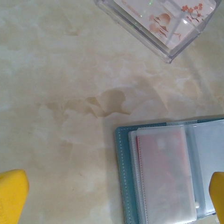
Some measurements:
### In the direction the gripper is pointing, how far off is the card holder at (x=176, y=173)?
6.7 centimeters

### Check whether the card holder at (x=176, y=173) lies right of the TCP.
yes

